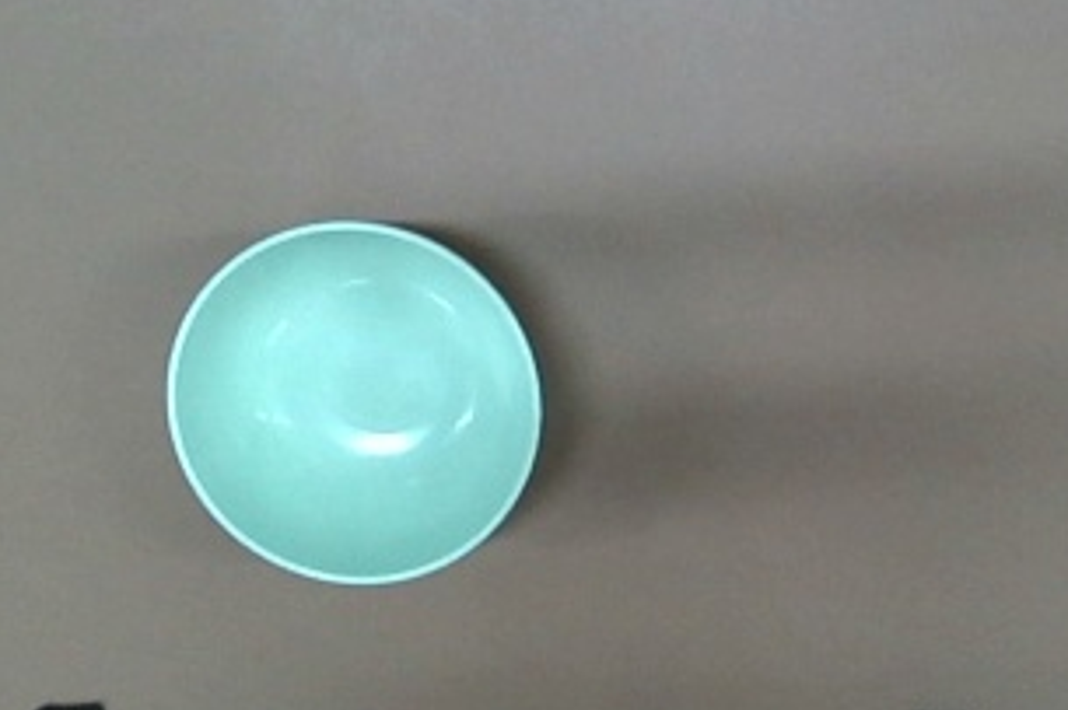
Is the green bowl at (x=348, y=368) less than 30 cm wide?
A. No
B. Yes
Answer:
B
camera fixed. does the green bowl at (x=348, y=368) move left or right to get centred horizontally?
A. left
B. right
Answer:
B
